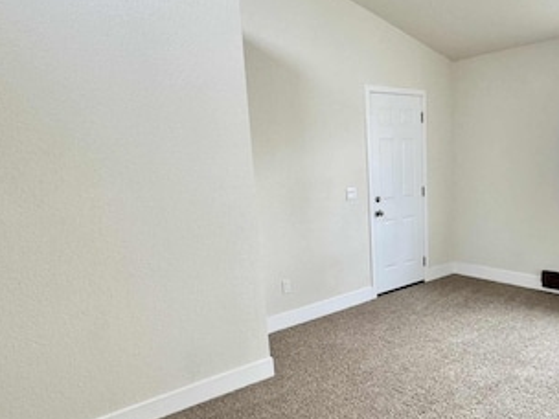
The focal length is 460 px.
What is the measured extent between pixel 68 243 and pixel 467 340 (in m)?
2.82

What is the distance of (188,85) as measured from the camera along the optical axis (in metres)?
2.88

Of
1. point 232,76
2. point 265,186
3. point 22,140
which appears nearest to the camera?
point 22,140

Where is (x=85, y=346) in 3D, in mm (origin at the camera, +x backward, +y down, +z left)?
(-2633, 753, 999)

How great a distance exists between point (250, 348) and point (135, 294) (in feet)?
2.77

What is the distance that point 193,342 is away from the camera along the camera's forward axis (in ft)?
9.60

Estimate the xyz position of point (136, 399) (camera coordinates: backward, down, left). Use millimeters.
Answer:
(-2768, 1120, 792)

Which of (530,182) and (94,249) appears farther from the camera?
(530,182)

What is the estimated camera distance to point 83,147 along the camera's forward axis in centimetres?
263

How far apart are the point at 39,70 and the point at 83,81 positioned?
0.19 metres

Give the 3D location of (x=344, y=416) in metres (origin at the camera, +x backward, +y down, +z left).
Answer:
(-2.56, 1.21, -0.39)

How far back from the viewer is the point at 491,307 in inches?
162

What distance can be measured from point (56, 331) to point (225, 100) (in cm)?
159

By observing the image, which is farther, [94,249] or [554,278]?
[554,278]

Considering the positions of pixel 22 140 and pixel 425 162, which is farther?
pixel 425 162

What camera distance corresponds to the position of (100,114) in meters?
2.67

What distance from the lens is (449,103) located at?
210 inches

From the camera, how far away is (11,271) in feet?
8.12

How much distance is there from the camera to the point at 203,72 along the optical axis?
9.60ft

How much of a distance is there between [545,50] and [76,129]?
13.7 ft

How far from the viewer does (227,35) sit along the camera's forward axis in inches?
118

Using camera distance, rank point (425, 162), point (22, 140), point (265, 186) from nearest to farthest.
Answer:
point (22, 140), point (265, 186), point (425, 162)

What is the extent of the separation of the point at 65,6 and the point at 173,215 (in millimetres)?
1138
